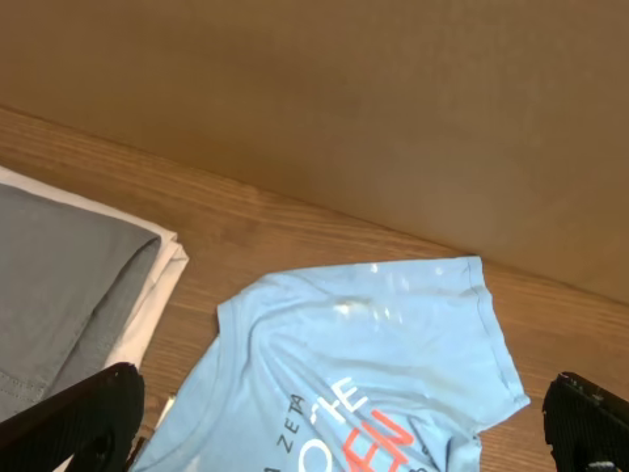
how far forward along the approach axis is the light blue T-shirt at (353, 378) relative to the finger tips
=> Still 10.3in.
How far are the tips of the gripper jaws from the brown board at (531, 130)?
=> Distance is 12.4in.
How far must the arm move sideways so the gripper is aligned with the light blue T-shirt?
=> Estimate: 0.2in to the right.
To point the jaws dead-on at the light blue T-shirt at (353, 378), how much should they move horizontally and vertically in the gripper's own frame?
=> Go 0.2in to the right and 10.0in down.
